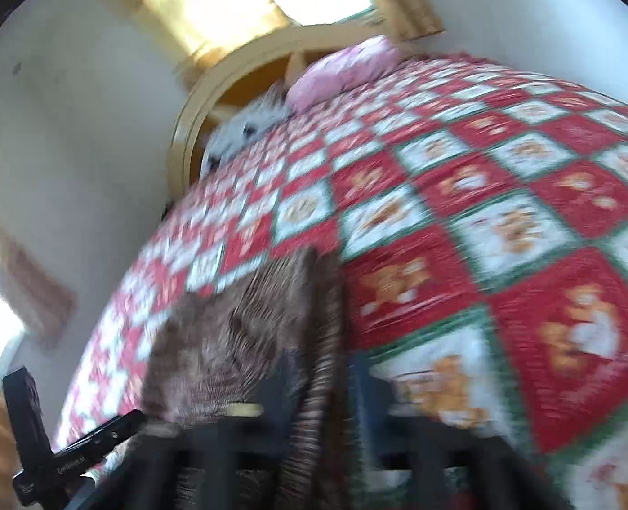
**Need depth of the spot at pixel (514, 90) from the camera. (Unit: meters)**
approximately 0.328 metres

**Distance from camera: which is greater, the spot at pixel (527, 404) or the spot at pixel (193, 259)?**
the spot at pixel (193, 259)

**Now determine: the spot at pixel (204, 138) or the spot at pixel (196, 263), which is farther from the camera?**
the spot at pixel (204, 138)

